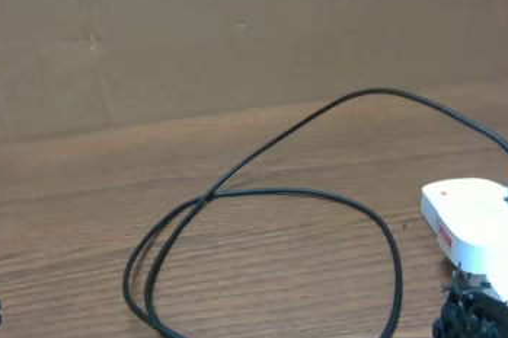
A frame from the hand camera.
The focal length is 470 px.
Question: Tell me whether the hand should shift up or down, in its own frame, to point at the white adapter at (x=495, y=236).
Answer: down

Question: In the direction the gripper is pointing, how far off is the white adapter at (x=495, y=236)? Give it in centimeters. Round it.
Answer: 16 centimeters

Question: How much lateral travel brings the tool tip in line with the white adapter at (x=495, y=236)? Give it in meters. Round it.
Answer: 0.17 meters right

